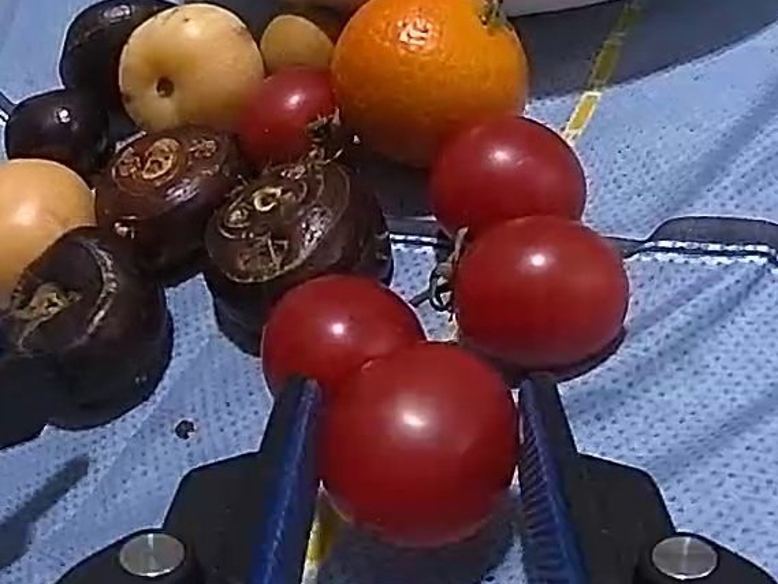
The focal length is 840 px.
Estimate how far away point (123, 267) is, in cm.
17.6
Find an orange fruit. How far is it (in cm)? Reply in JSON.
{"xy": [427, 59], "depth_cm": 18.0}
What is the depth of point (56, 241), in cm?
17.8
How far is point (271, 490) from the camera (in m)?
0.092
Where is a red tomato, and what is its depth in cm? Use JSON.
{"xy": [419, 435], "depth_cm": 11.2}
